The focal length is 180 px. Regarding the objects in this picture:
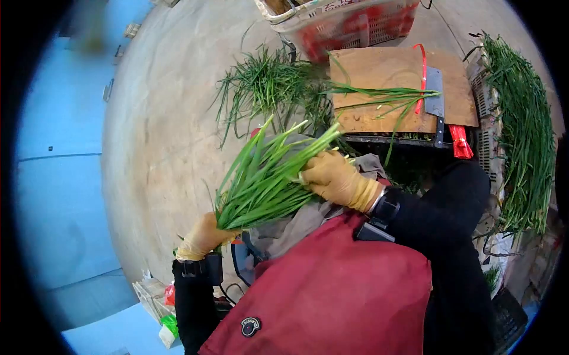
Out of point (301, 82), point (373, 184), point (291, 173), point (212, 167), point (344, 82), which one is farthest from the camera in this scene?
point (212, 167)

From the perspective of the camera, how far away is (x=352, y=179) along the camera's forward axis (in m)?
0.297

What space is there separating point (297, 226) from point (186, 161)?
1111 mm

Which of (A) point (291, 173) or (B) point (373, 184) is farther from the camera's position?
(A) point (291, 173)

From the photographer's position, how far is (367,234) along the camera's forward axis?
10.59 inches

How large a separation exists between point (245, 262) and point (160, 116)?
4.186ft

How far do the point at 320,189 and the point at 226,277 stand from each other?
1.226 metres

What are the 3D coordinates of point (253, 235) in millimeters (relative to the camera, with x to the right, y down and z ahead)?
(-104, 149, 459)

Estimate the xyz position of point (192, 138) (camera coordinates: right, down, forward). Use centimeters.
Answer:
(-68.4, -27.9, 107.8)

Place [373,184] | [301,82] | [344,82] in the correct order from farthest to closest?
[301,82] → [344,82] → [373,184]

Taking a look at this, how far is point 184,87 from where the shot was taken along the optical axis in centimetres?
103.0

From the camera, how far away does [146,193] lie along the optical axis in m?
1.312

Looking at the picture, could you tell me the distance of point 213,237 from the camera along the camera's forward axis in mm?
321

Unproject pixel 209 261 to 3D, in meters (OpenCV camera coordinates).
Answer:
(-0.164, 0.161, 0.306)

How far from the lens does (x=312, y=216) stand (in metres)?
0.340

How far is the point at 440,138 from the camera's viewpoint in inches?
15.06

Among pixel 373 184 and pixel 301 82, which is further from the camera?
pixel 301 82

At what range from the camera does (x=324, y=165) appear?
31.2 cm

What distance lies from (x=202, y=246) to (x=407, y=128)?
1.964 ft

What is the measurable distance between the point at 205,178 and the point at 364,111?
999 millimetres

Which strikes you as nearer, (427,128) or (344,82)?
(427,128)

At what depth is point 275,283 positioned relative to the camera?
233 millimetres

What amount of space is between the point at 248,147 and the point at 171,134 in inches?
44.15
